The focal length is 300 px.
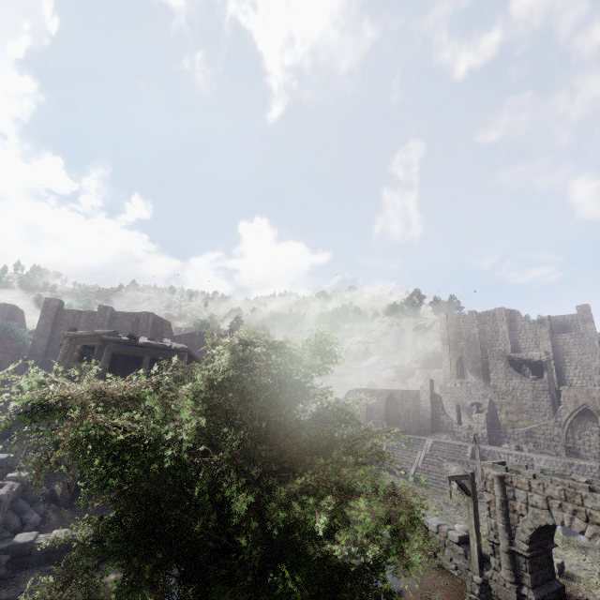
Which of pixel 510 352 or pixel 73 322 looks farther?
pixel 510 352

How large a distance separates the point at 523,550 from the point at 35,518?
829 inches

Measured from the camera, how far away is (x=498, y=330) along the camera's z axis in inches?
1948

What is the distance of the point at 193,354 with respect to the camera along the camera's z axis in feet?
73.8

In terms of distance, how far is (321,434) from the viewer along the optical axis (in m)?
6.26

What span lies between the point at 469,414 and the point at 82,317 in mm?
53337

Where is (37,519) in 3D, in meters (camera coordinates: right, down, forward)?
(-11.83, 9.89, 13.49)

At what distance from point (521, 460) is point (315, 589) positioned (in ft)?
99.5

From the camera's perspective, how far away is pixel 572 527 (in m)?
11.1

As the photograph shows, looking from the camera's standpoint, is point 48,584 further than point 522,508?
No

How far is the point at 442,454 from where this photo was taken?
28906 mm

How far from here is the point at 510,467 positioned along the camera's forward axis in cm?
1352

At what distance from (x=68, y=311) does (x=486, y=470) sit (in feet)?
125

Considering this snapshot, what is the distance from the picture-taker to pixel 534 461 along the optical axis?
24.9 meters

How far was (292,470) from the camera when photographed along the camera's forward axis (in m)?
4.51

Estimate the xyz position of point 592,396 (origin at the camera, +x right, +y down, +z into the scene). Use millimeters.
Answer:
(25051, 8243, 25734)

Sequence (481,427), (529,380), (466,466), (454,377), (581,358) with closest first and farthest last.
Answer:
(466,466)
(481,427)
(529,380)
(581,358)
(454,377)

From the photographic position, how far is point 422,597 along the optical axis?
467 inches

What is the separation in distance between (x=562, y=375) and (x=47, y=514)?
56.8 meters

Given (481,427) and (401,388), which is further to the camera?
(401,388)

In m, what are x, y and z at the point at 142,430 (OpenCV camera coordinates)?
(-2.10, 1.75, 4.00)

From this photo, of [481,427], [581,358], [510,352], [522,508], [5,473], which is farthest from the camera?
[510,352]

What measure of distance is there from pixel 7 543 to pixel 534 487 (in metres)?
20.8
